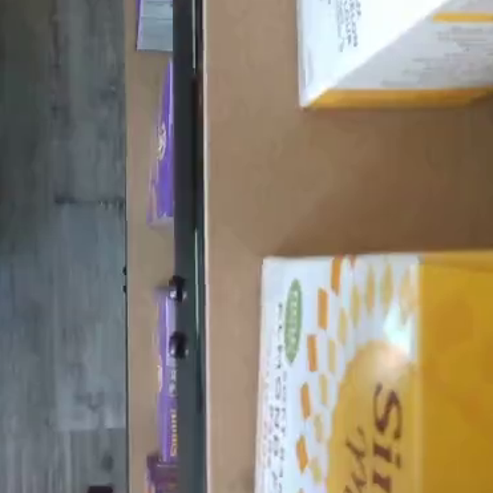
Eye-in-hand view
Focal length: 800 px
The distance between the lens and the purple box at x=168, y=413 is 0.69 m.
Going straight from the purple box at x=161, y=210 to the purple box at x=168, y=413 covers 0.18 m.
